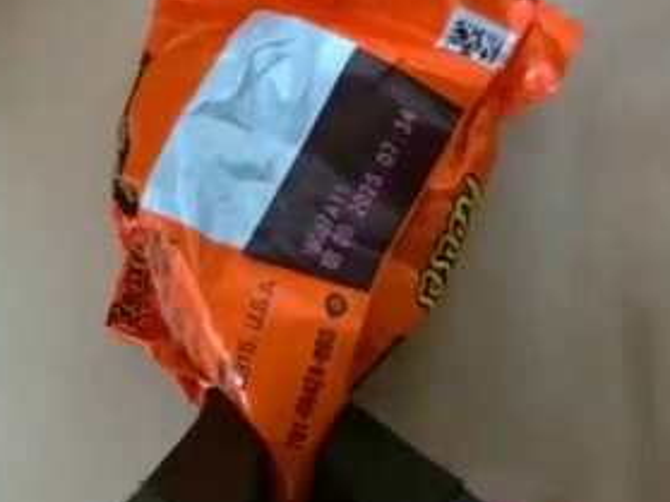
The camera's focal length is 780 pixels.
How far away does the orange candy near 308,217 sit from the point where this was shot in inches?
3.5 inches
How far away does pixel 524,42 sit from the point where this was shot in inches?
3.7 inches
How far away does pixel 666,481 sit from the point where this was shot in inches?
4.4 inches
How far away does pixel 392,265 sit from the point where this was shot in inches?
3.6 inches
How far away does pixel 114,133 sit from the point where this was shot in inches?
4.3 inches
